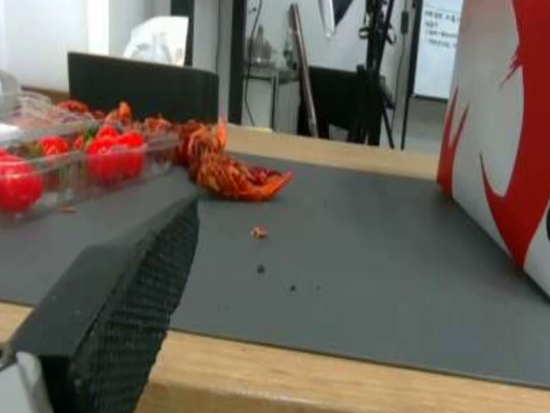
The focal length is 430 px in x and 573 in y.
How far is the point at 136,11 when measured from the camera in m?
0.97

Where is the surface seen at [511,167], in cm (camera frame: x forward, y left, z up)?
(30.6, -18.2, 2.2)

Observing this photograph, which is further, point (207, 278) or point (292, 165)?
point (292, 165)

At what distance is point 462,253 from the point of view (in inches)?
12.50

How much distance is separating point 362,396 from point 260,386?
1.63 inches

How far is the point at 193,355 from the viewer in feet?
0.64

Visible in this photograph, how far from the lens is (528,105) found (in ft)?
0.94

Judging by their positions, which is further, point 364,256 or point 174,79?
point 174,79

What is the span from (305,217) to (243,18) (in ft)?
3.80

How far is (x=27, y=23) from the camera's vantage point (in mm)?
866

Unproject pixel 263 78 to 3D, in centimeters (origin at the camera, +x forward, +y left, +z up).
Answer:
(196.6, 4.2, 43.8)

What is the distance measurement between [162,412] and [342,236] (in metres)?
0.19

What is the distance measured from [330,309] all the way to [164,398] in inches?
3.64

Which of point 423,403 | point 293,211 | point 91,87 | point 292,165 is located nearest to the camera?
point 423,403

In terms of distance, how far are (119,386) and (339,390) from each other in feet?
0.36

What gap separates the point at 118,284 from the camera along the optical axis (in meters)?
0.09

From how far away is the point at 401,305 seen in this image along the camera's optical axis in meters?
0.24

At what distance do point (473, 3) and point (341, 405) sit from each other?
0.35 meters

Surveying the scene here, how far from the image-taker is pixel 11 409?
69 millimetres

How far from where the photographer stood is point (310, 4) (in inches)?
108.12

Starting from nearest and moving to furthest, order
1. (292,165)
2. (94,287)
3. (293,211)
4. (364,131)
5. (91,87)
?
1. (94,287)
2. (293,211)
3. (292,165)
4. (91,87)
5. (364,131)

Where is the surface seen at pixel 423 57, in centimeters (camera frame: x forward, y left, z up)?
(245.5, -89.5, 67.3)

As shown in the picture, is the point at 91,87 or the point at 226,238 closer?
the point at 226,238
